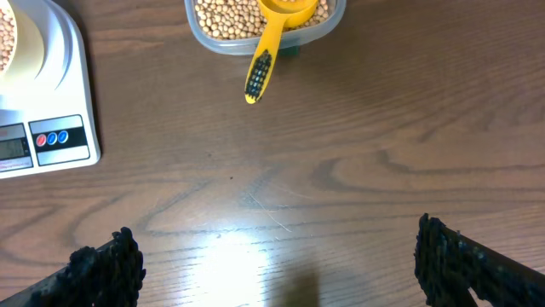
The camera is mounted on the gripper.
the yellow scoop at column 286, row 14 above/below tool axis (wrist cam) (inches) ... 3 up
left or right from the fingertips to the container at column 237, row 47 ... left
the pale yellow bowl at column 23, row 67 fingertip range (inches) ... 13
fingers to the container at column 237, row 47 forward along the gripper's pointing direction (inches) ... 9
axial distance tip to the scale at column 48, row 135 (inches) ... 9
forward reach from the jaw tips to the yellow scoop at column 286, row 14 (inches) ... 9
